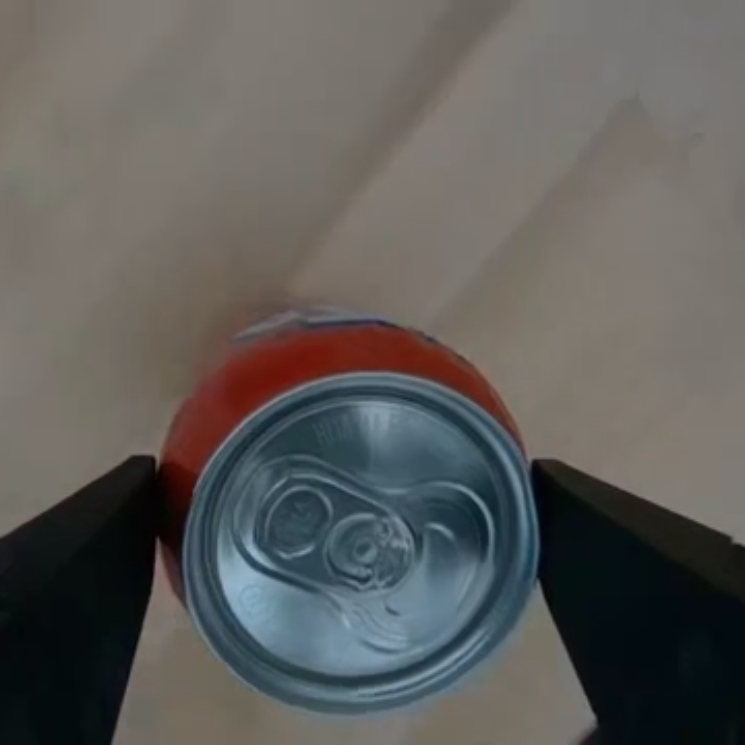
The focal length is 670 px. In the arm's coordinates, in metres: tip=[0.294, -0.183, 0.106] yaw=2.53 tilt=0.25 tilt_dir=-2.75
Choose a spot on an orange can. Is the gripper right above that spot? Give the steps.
Orange can: pixel (344, 528)
Going straight down, the gripper lands at: (357, 496)
Gap right in the picture ≈ -0.005 m
Gap up in the picture ≈ -0.002 m
Picture right, in the arm's axes = (cos(yaw), sin(yaw)) = (cos(2.53), sin(2.53)) = (-0.819, 0.574)
Picture up, in the arm's axes = (-sin(yaw), cos(yaw)) = (-0.574, -0.819)
Move = gap right × picture right + gap up × picture up = -0.005 × (-0.819, 0.574) + (-0.002) × (-0.574, -0.819) = (0.005, -0.001) m
Goal = tip + move = (0.294, -0.183) + (0.005, -0.001) = (0.299, -0.184) m
Length of the move = √(0.005² + (-0.001)²) = 0.005 m
Lined up (within 0.02 m)? 0.005 < 0.02, so yes
